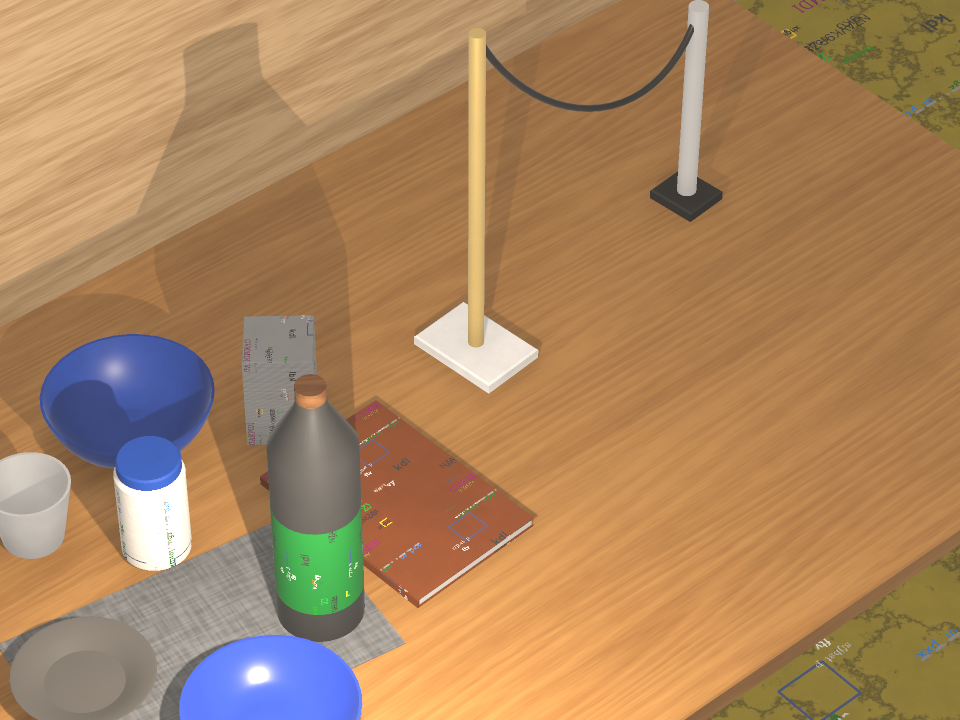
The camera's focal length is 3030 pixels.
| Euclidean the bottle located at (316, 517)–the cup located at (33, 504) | 39 cm. |
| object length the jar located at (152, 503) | 14 cm. |
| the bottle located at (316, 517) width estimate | 9 cm. |
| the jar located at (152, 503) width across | 7 cm. |
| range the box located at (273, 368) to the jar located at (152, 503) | 22 cm. |
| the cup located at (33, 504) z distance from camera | 311 cm. |
